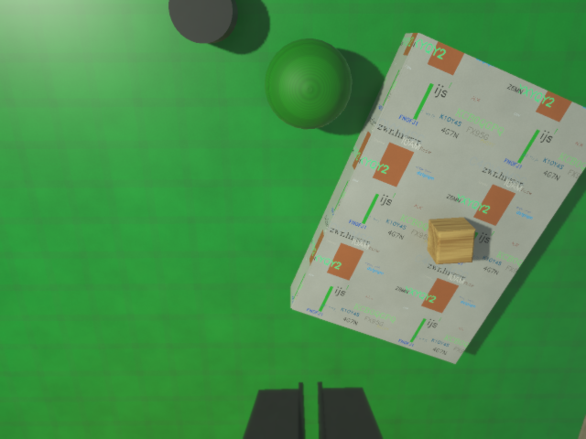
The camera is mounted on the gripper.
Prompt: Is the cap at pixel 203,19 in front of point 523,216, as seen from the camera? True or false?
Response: True.

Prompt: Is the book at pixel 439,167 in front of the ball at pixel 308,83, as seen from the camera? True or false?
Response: False.

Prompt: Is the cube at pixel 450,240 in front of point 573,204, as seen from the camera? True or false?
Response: True.

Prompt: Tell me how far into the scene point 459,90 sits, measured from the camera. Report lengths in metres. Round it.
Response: Point 459,90 appears at a camera distance of 0.29 m.

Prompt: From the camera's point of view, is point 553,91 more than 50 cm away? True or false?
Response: False.

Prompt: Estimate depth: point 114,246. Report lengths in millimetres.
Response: Along the camera's viewing axis, point 114,246 is 365 mm out.

